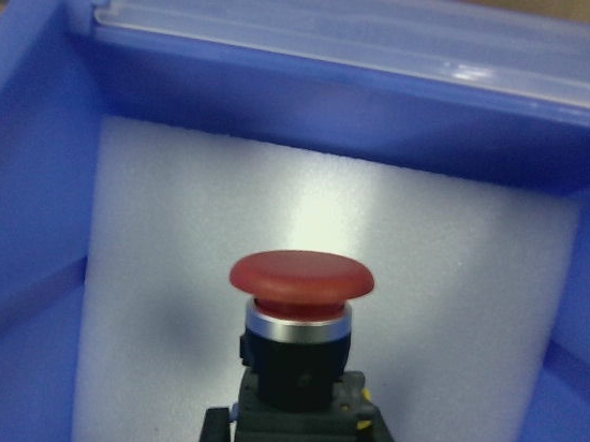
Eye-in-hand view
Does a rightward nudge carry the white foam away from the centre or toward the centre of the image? Away from the centre
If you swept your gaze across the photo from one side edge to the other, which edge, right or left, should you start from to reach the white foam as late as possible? Left
